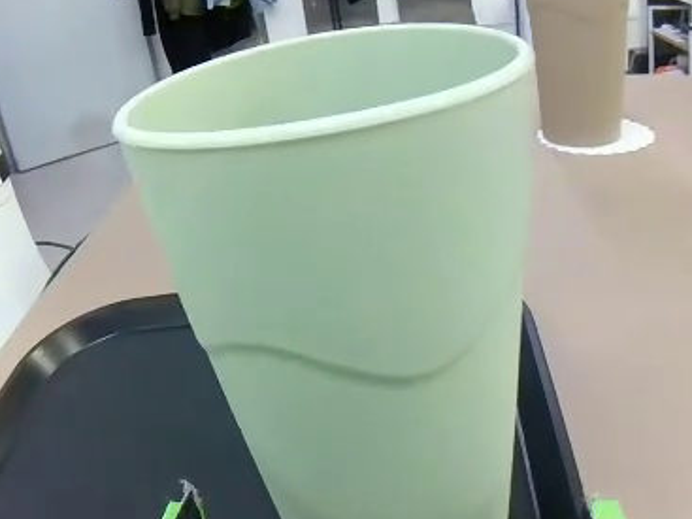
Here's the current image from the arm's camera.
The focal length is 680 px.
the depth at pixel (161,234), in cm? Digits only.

12.6

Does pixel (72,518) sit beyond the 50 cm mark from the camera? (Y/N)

N

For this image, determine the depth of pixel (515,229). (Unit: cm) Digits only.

12.8

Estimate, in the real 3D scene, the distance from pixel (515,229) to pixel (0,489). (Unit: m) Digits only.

0.251

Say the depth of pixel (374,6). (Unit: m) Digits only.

3.788

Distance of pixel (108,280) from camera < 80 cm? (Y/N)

Y

